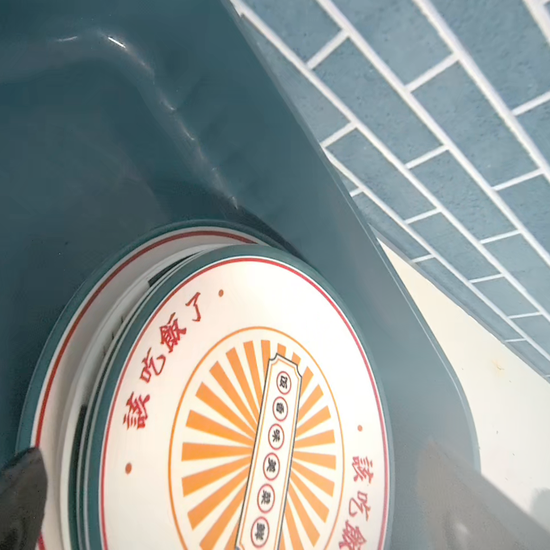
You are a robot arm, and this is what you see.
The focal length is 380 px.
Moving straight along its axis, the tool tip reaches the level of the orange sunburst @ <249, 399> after 79 millimetres.
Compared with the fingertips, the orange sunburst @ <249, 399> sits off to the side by 11 millimetres to the right.
